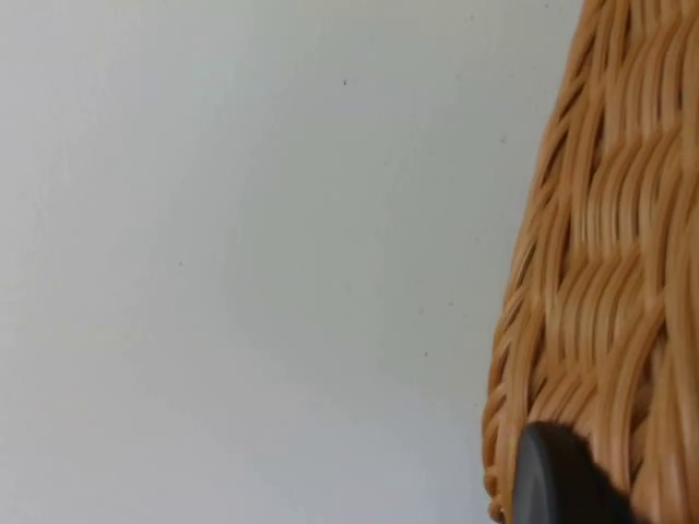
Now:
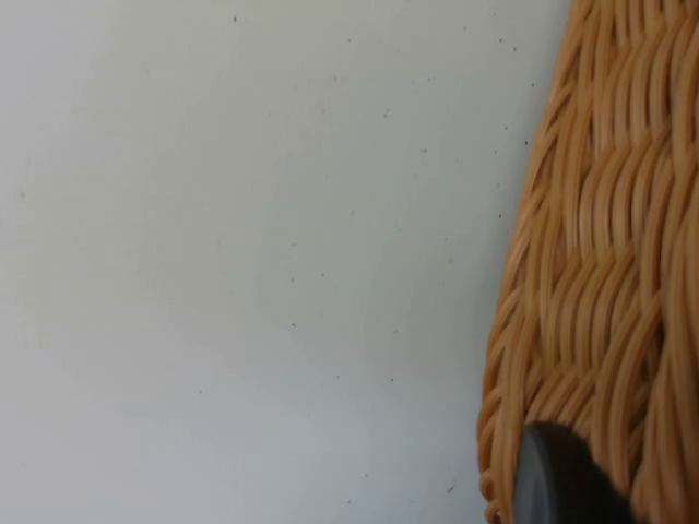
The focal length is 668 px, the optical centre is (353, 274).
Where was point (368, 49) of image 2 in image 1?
[498, 48]
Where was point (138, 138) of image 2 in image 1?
[288, 175]
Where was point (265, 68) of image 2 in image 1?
[396, 89]
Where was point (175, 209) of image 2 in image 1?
[327, 233]
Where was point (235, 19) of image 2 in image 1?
[362, 51]
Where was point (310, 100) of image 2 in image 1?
[443, 111]
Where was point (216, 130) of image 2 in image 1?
[356, 156]
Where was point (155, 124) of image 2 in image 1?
[302, 161]
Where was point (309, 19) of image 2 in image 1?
[433, 33]
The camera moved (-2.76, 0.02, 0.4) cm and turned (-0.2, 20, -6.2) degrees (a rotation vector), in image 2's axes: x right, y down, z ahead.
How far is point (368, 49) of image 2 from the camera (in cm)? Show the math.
Same point in image 1: (498, 48)
Lens distortion: small
Corrected for the turn = (498, 48) rotated by (0.2, -20, 6.2) degrees = (286, 54)
Shift in x = 286 − 368 = -82 px
Pixels from centre = 286 − 353 = -67 px
Depth = (focal length × move right − pixels from centre × move ahead) / shift = (668 × (-2.76) − (-67) × 0.4) / (-82) = (-1843.68 − (-26.8)) / (-82) = -1816.88 / (-82) = 22.2 cm
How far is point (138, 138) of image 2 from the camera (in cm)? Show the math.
Same point in image 1: (288, 175)
Lens distortion: small
Corrected for the turn = (288, 175) rotated by (0.2, -20, 6.2) degrees = (47, 142)
Shift in x = 47 − 138 = -91 px
Pixels from centre = 47 − 353 = -306 px
Depth = (focal length × move right − pixels from centre × move ahead) / shift = (668 × (-2.76) − (-306) × 0.4) / (-91) = (-1843.68 − (-122.4)) / (-91) = -1721.28 / (-91) = 18.9 cm
